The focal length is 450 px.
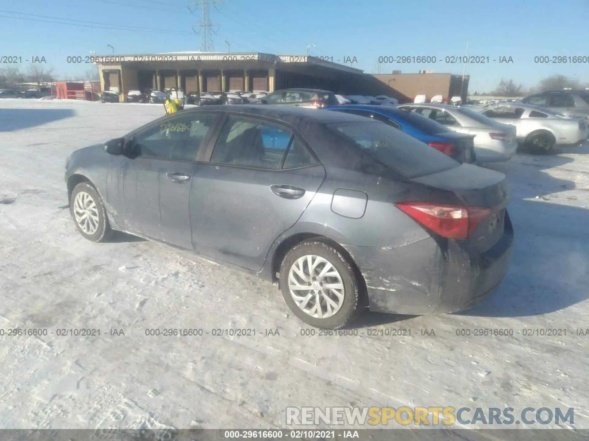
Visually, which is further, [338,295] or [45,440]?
[338,295]

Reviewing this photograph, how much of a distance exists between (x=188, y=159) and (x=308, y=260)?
151 centimetres

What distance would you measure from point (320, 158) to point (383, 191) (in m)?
0.56

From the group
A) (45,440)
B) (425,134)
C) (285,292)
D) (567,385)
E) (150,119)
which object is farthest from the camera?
(150,119)

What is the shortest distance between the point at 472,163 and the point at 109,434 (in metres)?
6.69

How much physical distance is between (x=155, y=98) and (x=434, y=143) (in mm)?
37050

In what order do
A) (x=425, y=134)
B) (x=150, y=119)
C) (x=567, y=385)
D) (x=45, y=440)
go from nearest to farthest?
1. (x=45, y=440)
2. (x=567, y=385)
3. (x=425, y=134)
4. (x=150, y=119)

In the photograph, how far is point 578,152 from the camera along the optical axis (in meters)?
13.2

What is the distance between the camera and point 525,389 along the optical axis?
276 centimetres

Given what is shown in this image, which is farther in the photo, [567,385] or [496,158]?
[496,158]

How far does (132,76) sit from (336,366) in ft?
189

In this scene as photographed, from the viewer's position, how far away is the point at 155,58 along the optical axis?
47031 mm

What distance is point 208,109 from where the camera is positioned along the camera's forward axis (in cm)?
404

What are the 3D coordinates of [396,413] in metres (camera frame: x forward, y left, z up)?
(2.56, -0.58, -1.11)

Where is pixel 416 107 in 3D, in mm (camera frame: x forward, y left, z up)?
(10359, -2844, 2637)

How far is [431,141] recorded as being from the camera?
659 centimetres

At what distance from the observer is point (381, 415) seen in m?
2.55

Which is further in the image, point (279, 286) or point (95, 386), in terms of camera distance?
point (279, 286)

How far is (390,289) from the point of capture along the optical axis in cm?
304

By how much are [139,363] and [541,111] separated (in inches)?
511

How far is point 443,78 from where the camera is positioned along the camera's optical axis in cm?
5506

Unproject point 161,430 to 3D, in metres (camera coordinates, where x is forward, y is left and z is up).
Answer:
(2.40, 0.72, -1.13)

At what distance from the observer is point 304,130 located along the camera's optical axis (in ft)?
11.3
